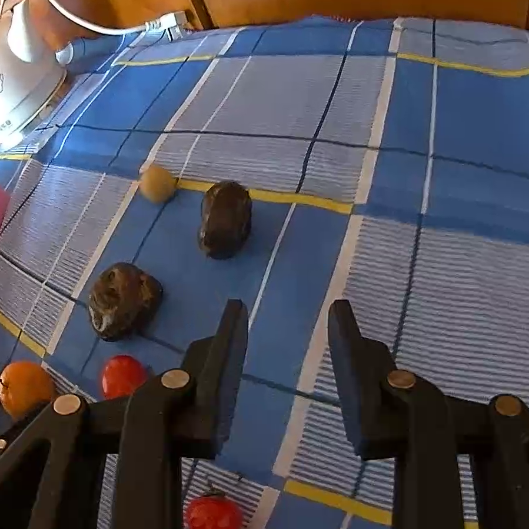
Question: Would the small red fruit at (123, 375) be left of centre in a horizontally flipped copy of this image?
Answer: no

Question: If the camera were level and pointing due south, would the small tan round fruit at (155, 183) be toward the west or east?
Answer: east

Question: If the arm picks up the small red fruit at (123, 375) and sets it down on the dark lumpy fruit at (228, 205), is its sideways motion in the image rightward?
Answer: yes

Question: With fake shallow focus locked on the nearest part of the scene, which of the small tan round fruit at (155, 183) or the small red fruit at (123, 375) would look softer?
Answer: the small tan round fruit

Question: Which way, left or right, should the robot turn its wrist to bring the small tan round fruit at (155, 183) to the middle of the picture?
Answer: left

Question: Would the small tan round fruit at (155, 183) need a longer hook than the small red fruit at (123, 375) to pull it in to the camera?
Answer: yes

